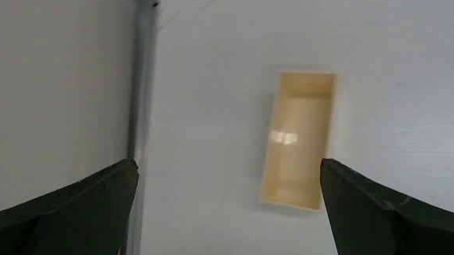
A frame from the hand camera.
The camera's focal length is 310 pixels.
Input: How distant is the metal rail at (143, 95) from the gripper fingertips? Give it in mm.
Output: 447 mm.
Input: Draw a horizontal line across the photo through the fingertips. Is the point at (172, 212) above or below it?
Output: Below.
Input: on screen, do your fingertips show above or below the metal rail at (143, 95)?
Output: Below.
